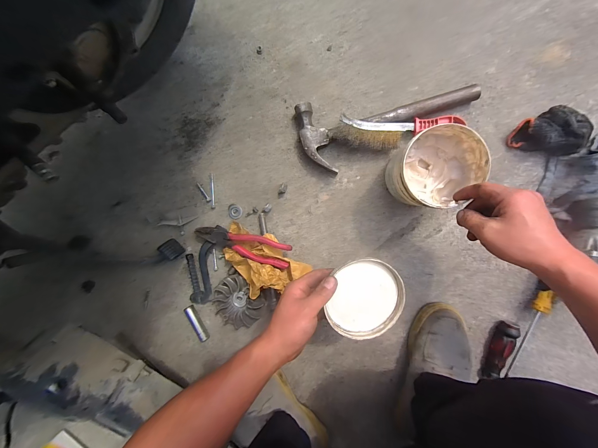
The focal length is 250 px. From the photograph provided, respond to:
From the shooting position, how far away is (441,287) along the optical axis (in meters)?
0.491

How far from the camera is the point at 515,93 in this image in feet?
1.463

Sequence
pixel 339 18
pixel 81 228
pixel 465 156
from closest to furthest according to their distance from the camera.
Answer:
pixel 465 156, pixel 339 18, pixel 81 228

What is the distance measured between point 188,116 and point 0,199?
31.1cm

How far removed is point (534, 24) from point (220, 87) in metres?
0.570

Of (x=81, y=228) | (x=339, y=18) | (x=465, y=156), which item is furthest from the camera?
(x=81, y=228)

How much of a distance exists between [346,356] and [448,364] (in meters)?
0.184

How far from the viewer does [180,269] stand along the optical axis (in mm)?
539

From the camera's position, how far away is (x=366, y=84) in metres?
0.479

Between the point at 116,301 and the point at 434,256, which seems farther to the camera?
the point at 116,301

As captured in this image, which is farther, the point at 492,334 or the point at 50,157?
the point at 50,157

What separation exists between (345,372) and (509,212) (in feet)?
1.383

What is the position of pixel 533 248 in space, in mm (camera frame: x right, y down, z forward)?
(260, 27, 279)

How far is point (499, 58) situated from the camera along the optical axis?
1.459ft

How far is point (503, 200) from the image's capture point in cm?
30.1

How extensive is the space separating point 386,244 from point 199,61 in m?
0.522

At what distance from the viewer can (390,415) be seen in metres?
0.500

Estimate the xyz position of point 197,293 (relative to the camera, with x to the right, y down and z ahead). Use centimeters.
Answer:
(-21.0, 14.4, 52.1)

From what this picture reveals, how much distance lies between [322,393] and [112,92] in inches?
25.39

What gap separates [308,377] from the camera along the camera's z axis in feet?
1.742

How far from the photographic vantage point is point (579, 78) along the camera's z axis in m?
0.432

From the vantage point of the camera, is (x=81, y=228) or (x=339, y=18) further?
(x=81, y=228)

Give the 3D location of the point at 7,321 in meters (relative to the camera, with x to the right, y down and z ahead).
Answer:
(-0.601, 0.201, 0.519)
